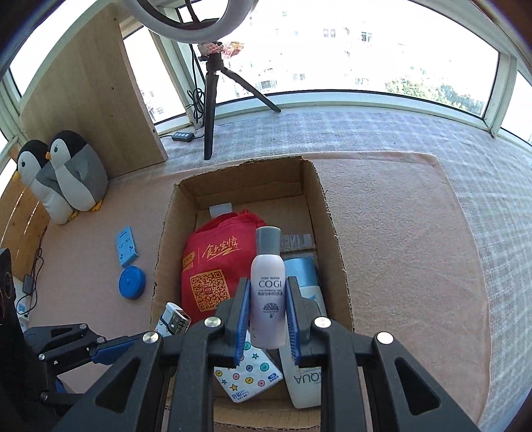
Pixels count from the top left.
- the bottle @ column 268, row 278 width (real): 1.8 cm
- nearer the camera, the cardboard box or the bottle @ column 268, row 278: the bottle
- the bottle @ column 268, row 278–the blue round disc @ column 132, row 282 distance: 23.6 cm
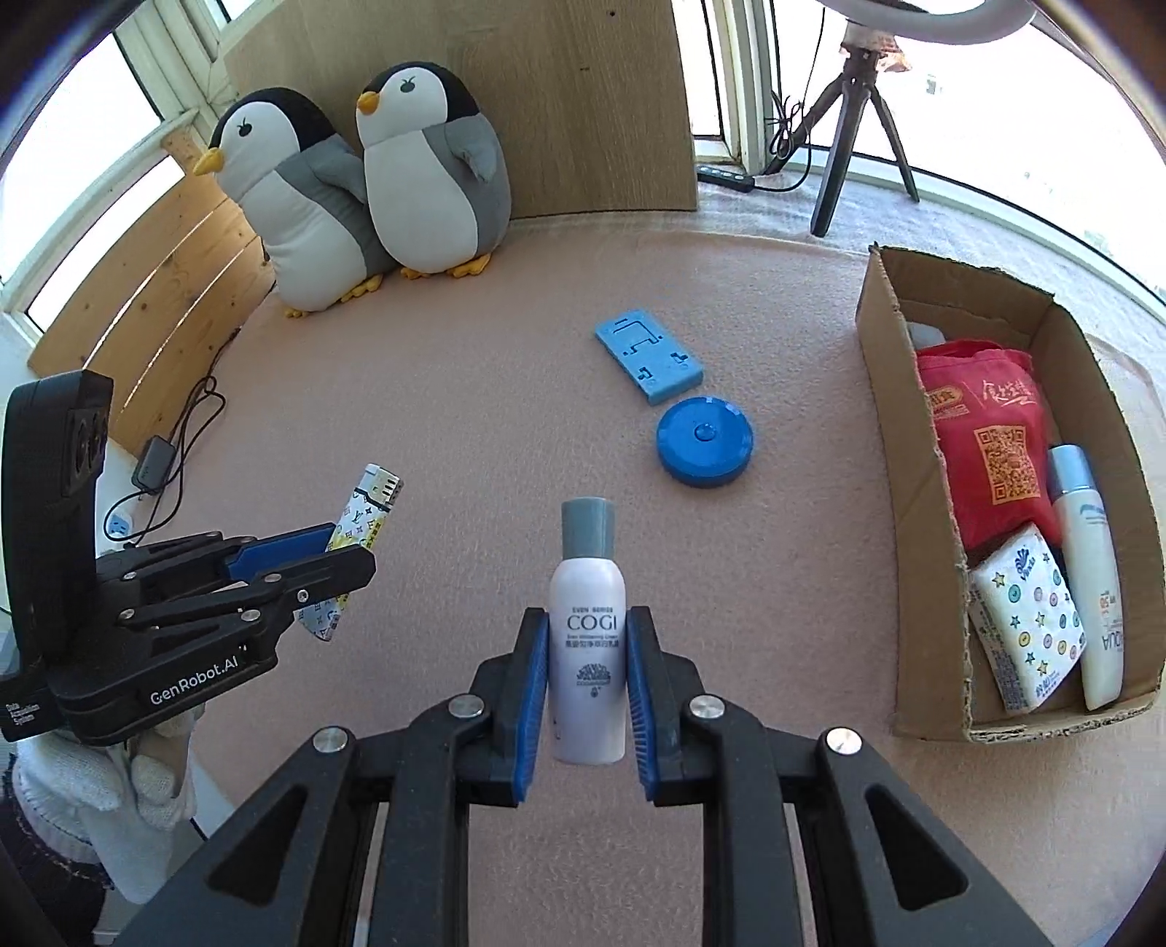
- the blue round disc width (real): 4.9 cm
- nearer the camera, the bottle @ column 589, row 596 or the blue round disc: the bottle
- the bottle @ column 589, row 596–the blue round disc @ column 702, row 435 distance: 13.5 cm
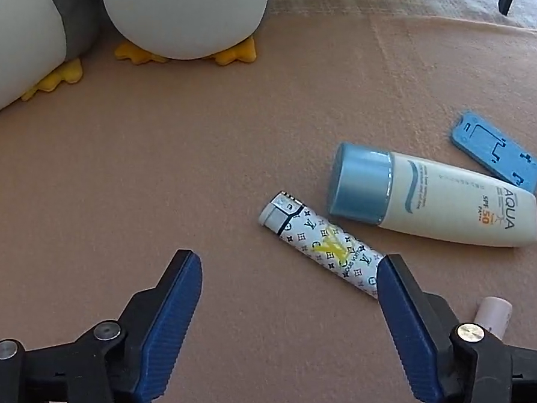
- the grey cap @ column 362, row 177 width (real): 3.3 cm
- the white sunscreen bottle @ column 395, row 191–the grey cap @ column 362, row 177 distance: 1.9 cm
